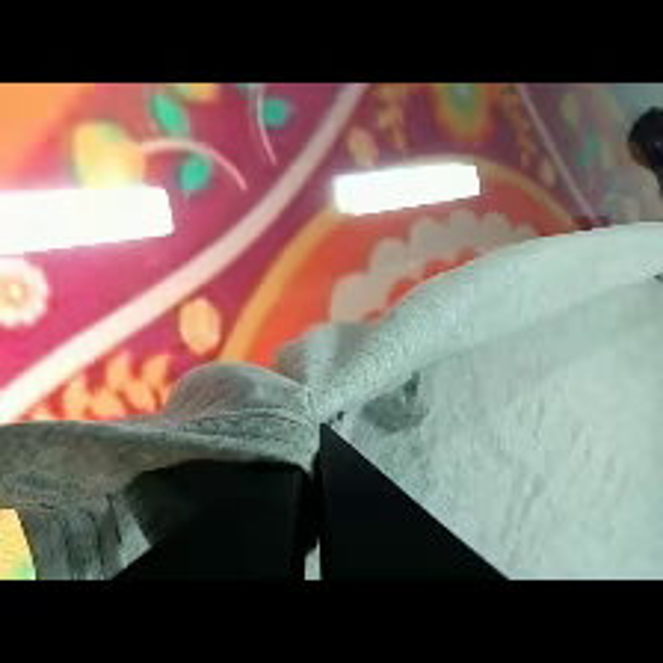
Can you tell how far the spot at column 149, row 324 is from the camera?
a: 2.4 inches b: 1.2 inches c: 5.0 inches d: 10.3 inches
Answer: d
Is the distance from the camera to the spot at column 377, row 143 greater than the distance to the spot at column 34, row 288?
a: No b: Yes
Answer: b
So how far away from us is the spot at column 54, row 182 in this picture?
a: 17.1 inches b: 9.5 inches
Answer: b
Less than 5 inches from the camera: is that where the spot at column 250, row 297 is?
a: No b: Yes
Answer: a
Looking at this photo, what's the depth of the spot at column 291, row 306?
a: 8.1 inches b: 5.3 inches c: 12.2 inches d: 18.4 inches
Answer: c
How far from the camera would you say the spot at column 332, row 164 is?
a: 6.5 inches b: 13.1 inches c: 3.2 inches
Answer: b
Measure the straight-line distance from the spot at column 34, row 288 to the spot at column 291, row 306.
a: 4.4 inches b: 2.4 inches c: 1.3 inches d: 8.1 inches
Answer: a
